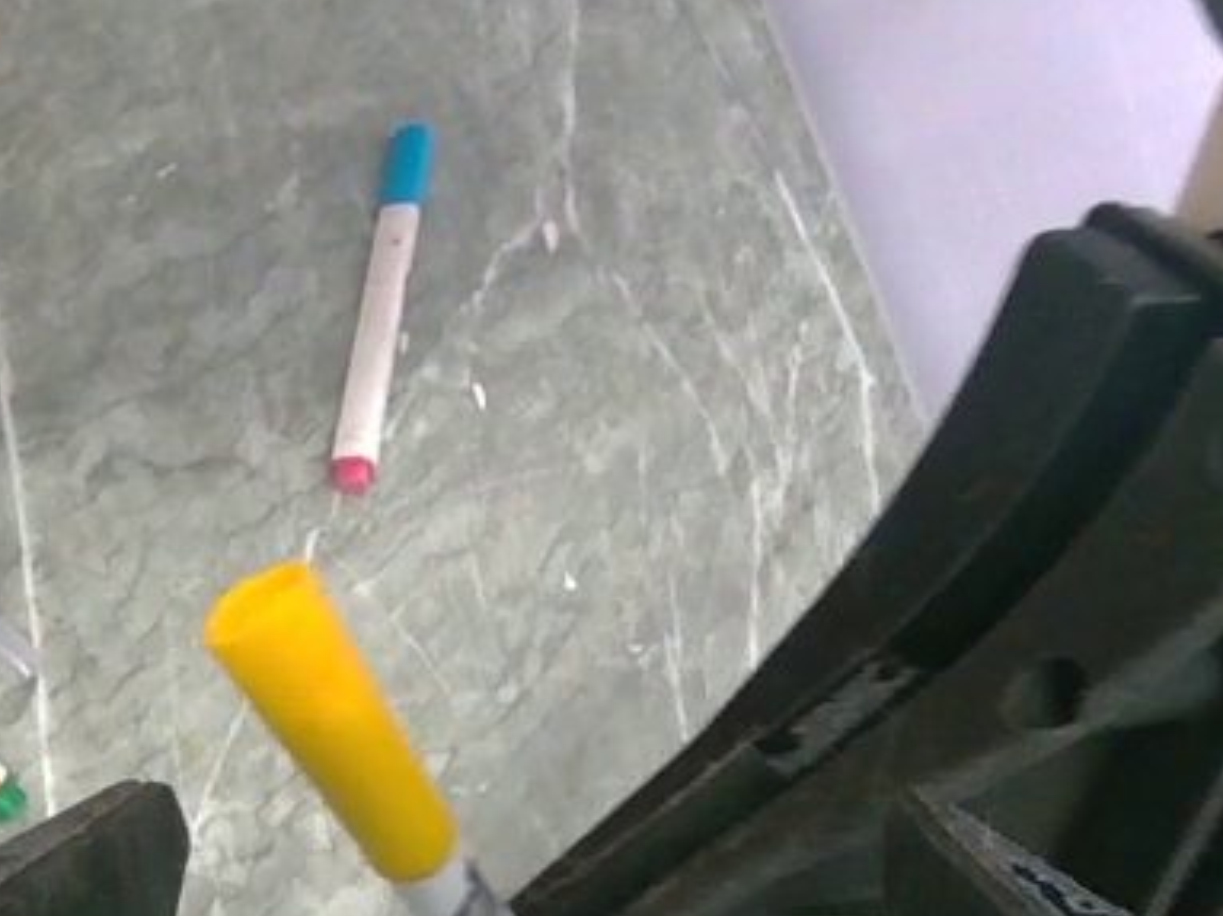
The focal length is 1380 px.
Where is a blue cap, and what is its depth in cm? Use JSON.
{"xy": [407, 164], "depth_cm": 42.2}
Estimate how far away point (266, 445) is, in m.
0.379
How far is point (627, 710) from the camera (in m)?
0.466
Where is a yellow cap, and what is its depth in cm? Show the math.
Position in the image: (327, 719)
Endpoints: (291, 755), (385, 701)
Apparent span = sqrt((385 - 291)^2 + (755 - 701)^2) = 108 px
True span ≈ 1.1 cm
Depth = focal length * true span / apparent span = 1380 * 1.1 / 108 = 14.1 cm
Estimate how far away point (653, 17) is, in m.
0.539
